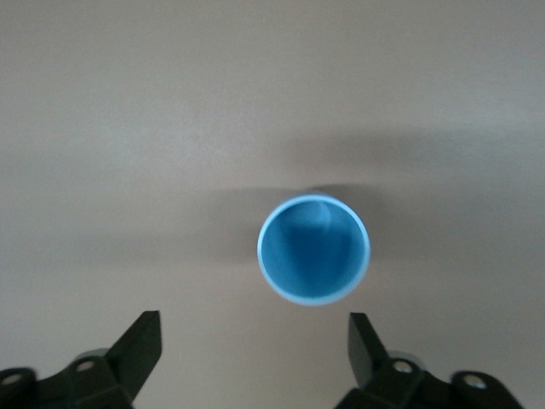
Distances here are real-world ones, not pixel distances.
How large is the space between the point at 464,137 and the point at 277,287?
0.223 m

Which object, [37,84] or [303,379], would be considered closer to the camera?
[37,84]

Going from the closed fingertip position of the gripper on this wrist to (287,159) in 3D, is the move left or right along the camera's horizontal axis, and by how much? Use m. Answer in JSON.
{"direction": "right", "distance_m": 0.022}

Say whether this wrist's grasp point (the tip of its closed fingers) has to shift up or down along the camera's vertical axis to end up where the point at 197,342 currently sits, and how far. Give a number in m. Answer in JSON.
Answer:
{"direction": "down", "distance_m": 0.080}

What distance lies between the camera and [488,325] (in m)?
0.334

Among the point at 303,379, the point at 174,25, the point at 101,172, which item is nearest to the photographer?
the point at 174,25

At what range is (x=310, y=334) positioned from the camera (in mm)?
343

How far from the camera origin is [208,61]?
297 millimetres

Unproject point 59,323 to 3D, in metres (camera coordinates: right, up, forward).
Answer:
(-0.232, -0.124, 0.351)

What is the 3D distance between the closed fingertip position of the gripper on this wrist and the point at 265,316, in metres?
0.184

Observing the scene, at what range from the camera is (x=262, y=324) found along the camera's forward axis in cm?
34.3

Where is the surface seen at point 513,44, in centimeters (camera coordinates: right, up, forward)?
(20.7, 14.2, 28.5)

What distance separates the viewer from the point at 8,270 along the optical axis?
1.122ft

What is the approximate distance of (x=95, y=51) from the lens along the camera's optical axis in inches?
11.78

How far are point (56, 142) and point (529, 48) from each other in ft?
1.441

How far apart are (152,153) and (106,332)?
7.87 inches

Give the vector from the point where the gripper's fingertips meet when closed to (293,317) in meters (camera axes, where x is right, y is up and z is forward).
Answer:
(0.029, -0.050, 0.176)

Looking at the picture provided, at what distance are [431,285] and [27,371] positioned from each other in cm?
32.5

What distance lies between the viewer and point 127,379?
0.120 m

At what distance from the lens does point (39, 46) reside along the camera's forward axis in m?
0.300

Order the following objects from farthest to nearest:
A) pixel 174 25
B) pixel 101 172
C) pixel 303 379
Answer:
pixel 303 379
pixel 101 172
pixel 174 25

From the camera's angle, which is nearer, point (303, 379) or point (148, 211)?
point (148, 211)

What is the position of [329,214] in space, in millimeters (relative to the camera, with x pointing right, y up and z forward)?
(52, -6, 314)

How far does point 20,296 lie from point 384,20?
45.1 cm

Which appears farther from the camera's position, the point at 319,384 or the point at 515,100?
the point at 319,384

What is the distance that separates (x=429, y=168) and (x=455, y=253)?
89 millimetres

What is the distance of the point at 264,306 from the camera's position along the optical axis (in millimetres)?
339
